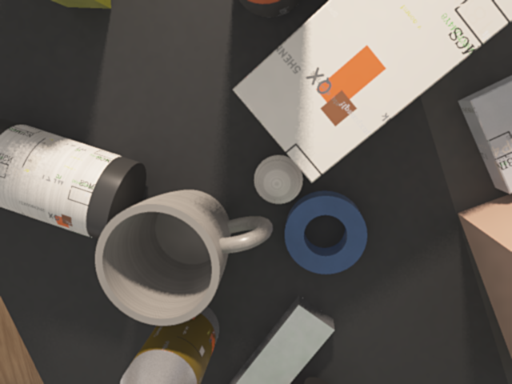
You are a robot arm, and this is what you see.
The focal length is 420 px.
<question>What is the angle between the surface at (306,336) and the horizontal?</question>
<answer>0°</answer>
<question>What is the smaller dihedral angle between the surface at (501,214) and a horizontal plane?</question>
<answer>90°</answer>
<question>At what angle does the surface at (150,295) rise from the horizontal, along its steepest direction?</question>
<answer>87°</answer>
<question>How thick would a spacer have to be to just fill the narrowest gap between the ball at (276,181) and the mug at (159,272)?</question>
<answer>12 mm</answer>
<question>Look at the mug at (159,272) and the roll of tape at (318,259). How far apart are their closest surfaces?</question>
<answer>16 mm</answer>
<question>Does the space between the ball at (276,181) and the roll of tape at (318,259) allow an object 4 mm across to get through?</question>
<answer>yes</answer>
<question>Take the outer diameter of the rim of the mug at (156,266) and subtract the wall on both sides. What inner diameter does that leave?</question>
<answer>71 mm</answer>
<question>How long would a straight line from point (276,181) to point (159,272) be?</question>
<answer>116 mm</answer>
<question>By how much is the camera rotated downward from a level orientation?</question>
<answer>77°</answer>
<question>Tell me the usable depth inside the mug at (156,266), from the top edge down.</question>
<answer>78 mm</answer>
